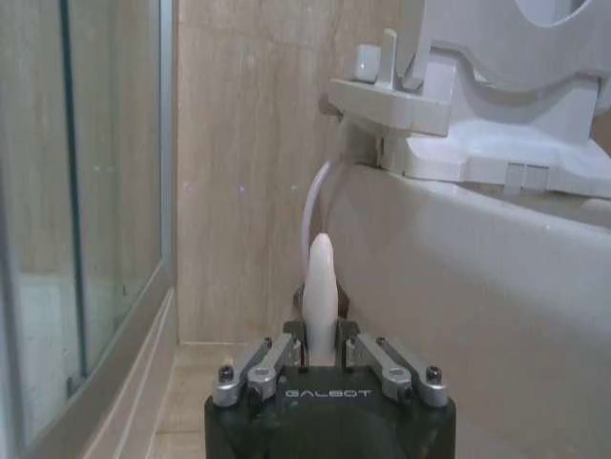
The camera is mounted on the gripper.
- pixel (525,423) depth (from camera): 28.1 cm
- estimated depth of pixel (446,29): 44.7 cm
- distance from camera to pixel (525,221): 27.9 cm
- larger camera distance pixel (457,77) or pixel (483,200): pixel (457,77)
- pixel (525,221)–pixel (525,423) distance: 13.8 cm
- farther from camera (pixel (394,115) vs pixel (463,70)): pixel (463,70)
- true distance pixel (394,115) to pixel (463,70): 25.0 cm
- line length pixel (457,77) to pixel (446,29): 5.9 cm
